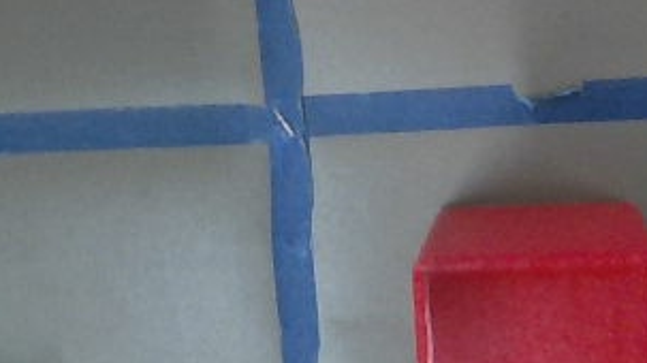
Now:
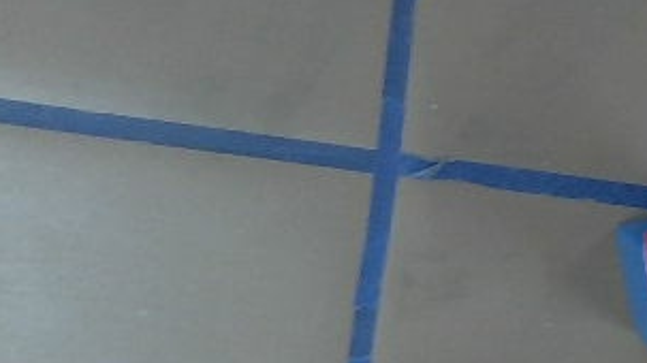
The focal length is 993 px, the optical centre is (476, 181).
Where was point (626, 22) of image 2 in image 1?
out of view
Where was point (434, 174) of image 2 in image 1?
out of view
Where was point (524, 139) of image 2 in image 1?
out of view
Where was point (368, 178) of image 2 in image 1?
out of view
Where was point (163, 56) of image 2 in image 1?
out of view
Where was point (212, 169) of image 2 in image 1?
out of view
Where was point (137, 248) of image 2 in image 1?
out of view
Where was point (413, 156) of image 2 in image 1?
out of view
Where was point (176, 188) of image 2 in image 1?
out of view
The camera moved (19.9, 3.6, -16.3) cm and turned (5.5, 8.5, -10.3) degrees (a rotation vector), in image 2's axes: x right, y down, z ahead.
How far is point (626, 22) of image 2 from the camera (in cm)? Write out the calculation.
In image 1: out of view, so can't triangulate
Estimated depth ≈ 41.2 cm
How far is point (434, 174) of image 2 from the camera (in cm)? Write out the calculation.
In image 1: out of view, so can't triangulate
Estimated depth ≈ 41.3 cm
